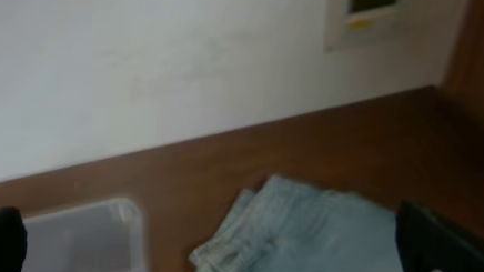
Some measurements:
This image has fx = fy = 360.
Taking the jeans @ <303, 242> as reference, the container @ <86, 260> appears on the left side in the photo.
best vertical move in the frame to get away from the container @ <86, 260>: up
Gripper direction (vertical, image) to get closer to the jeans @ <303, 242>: down.
